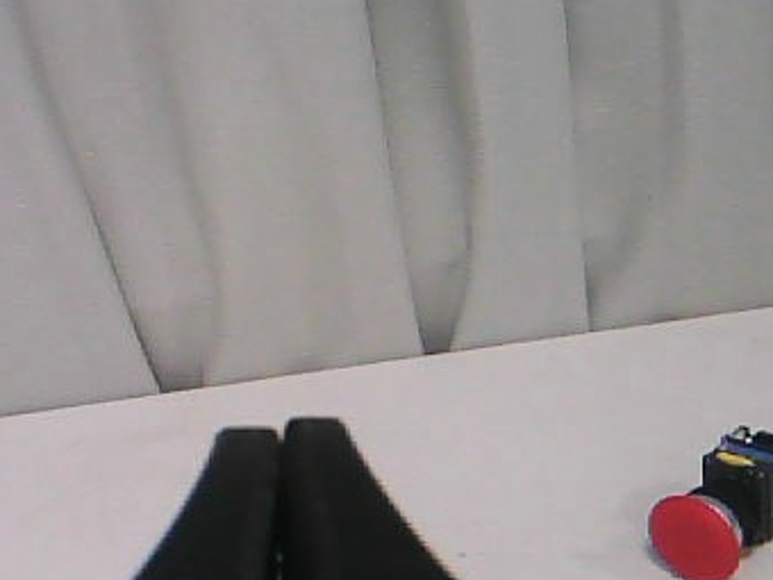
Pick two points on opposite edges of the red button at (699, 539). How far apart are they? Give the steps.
Physical span ≈ 3.9 cm
Opposite edges: (651, 539), (740, 539)
Apparent span = 740 − 651 = 89 px
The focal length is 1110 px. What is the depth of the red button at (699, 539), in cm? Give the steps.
Depth = focal length × physical span ÷ apparent span = 1110 × 3.9 ÷ 89 = 48.6 cm
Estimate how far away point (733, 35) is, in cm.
65.2
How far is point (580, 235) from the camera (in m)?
0.694
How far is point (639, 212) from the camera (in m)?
0.701
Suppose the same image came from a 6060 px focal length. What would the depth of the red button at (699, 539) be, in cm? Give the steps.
Depth = focal length × physical span ÷ apparent span = 6060 × 3.9 ÷ 89 = 265.6 cm
